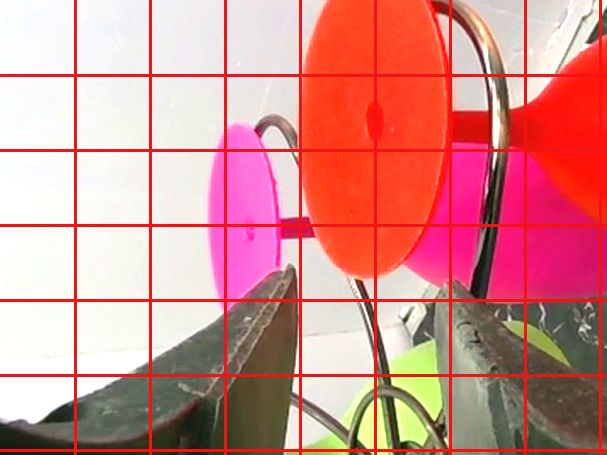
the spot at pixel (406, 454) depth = 188 millimetres
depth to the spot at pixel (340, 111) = 172 millimetres
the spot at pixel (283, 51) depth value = 502 millimetres
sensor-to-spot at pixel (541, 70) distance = 558 millimetres
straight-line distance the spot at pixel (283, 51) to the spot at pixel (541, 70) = 229 millimetres
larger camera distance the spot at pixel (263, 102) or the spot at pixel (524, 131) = the spot at pixel (263, 102)
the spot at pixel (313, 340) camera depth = 754 millimetres
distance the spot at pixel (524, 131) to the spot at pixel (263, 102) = 371 millimetres
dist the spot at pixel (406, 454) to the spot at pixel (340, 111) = 97 millimetres
